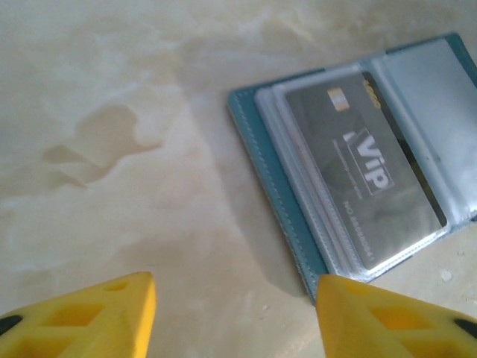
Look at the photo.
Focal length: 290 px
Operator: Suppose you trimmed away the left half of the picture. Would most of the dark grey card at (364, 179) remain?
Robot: Yes.
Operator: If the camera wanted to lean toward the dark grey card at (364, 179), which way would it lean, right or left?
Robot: Right.
